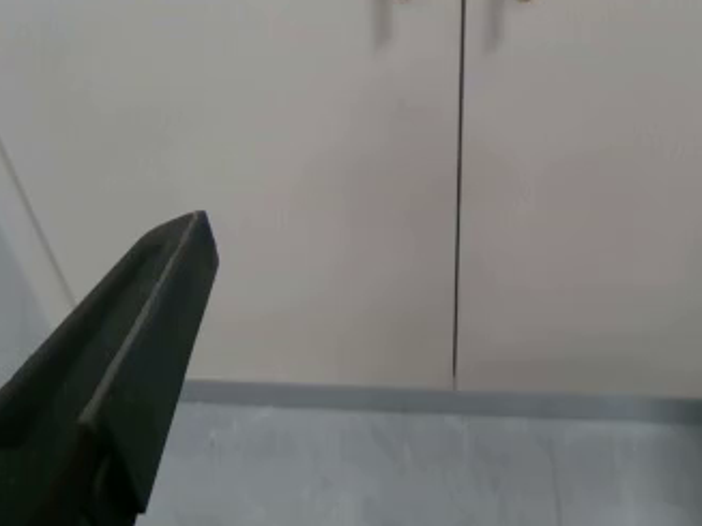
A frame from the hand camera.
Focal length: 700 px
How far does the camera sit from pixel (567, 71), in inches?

around 19.6 in

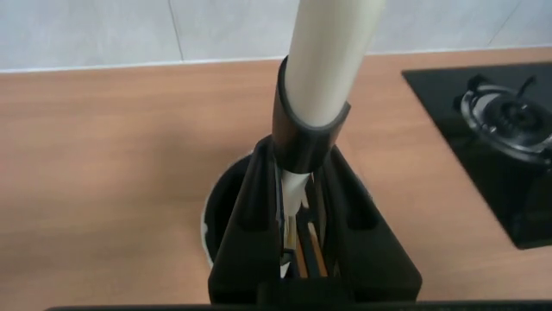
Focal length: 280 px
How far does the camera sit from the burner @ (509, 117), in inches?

around 22.5 in

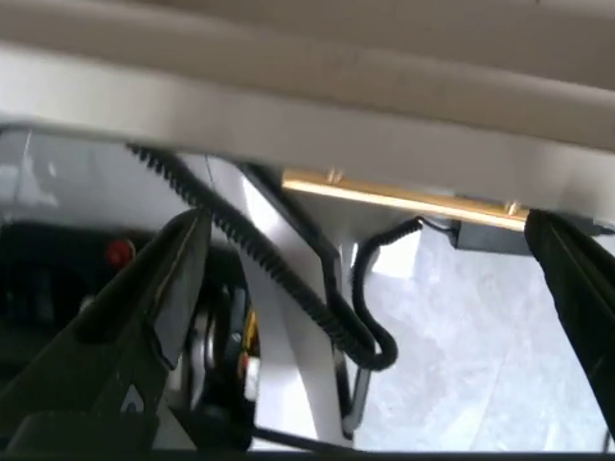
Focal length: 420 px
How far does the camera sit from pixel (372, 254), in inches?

around 28.3 in

